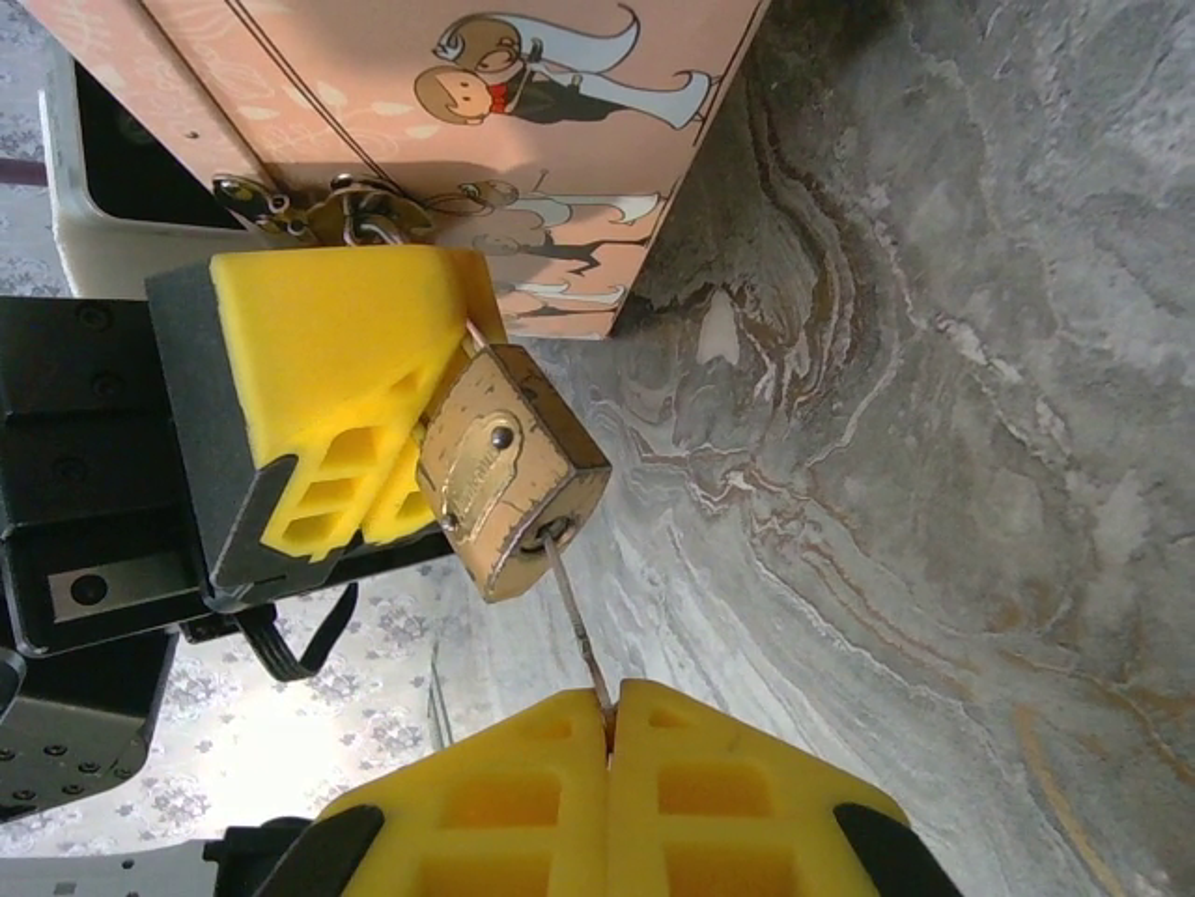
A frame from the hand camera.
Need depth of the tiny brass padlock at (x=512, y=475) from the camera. 103 millimeters
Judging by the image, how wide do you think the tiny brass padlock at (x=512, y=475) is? 26 millimeters
